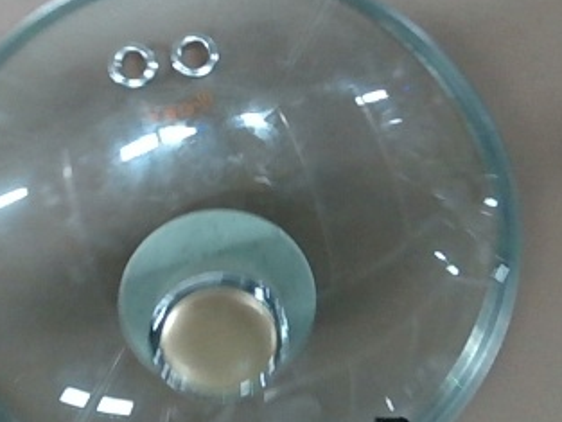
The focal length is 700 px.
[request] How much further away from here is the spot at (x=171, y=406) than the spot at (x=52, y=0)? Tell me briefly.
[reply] Looks like 58 millimeters.
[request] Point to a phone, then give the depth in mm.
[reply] I'd need a view that shows the phone, and this one doesn't.
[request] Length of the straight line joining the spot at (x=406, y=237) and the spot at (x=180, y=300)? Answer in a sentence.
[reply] They're about 102 millimeters apart.
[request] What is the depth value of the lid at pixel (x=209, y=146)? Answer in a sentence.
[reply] That's 259 millimeters.
